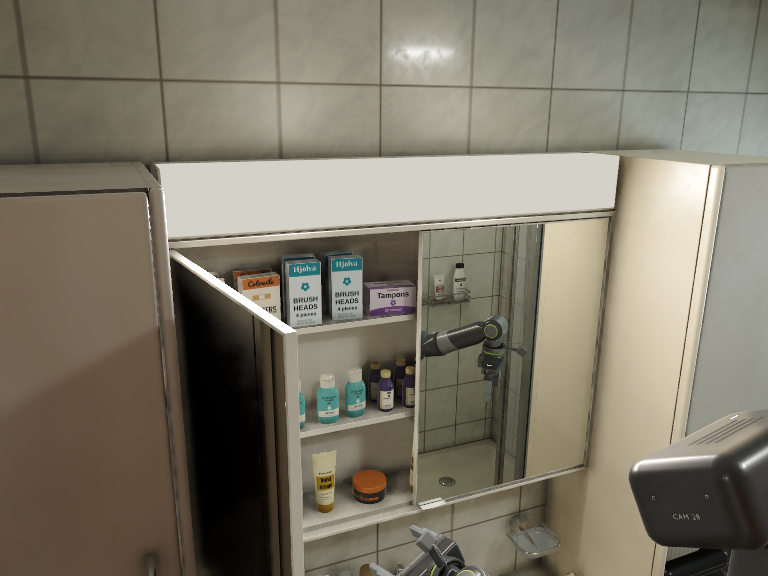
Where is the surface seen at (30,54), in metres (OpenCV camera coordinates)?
(-0.547, -0.361, 0.996)

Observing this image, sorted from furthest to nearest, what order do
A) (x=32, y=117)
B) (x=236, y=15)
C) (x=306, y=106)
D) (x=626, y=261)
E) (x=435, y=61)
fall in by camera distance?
1. (x=626, y=261)
2. (x=435, y=61)
3. (x=306, y=106)
4. (x=236, y=15)
5. (x=32, y=117)

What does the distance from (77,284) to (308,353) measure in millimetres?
616

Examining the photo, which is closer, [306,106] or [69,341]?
[69,341]

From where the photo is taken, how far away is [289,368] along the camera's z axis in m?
0.67

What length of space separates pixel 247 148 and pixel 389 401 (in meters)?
0.57

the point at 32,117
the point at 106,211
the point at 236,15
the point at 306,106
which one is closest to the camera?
the point at 106,211

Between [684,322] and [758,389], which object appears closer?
[684,322]

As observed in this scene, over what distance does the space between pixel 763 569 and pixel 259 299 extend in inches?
33.25

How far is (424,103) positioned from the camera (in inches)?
50.32

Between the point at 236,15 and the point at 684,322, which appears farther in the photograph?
the point at 684,322

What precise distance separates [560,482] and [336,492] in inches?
23.93

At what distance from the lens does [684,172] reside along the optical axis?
3.919 ft

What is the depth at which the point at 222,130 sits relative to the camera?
3.734ft

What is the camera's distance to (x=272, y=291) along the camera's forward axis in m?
1.15

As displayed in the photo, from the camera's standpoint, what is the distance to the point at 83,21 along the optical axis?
1.01 meters

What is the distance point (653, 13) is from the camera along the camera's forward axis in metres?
1.44

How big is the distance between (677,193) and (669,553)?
762 millimetres

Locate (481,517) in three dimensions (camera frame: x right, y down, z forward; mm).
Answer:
(246, 579, 1625)

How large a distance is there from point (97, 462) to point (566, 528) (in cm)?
123.4

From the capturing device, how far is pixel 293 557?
727 millimetres

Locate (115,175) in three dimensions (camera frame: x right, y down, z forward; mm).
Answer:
(-369, -155, 885)

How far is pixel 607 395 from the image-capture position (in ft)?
4.75
